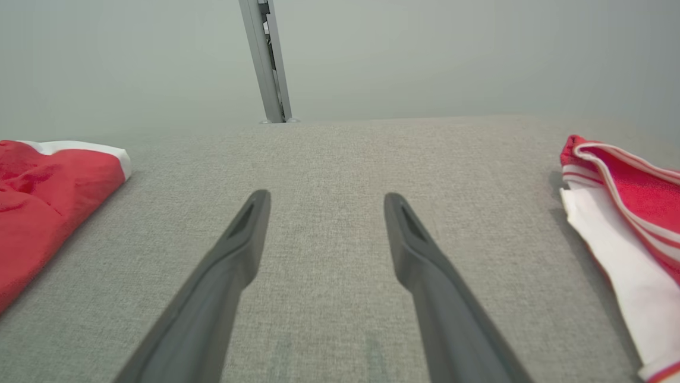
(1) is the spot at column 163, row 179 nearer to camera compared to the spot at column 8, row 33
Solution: yes
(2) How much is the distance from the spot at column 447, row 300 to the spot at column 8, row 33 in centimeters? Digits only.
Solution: 102.2
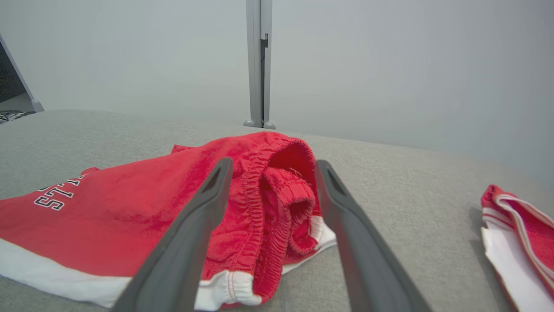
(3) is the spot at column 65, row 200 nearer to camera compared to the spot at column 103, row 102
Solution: yes
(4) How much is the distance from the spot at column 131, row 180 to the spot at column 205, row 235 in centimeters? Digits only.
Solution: 18.1
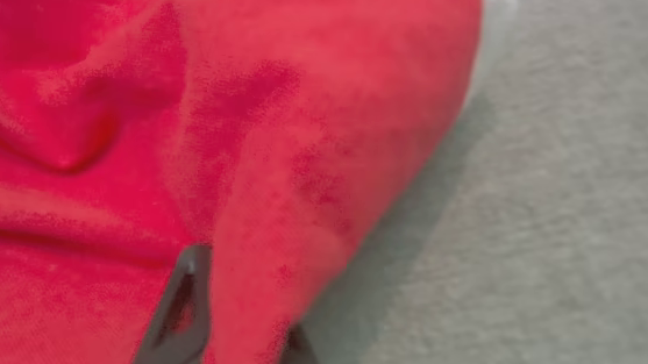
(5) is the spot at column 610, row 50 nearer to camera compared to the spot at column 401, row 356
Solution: no
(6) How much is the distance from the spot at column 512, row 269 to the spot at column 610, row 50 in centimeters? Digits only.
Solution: 5.4
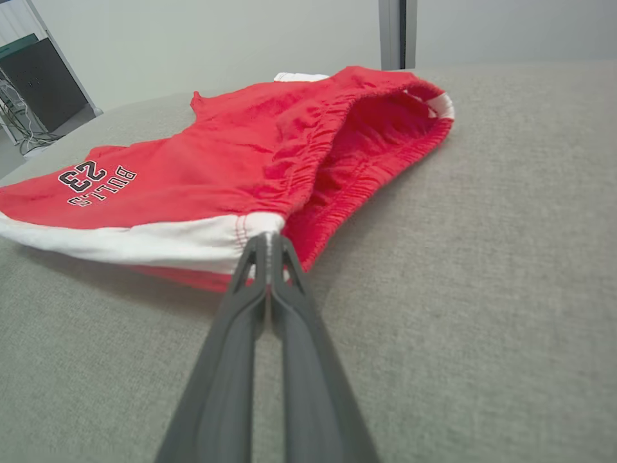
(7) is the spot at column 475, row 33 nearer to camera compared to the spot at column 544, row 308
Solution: no
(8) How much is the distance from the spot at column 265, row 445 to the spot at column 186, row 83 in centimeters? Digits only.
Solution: 91.2
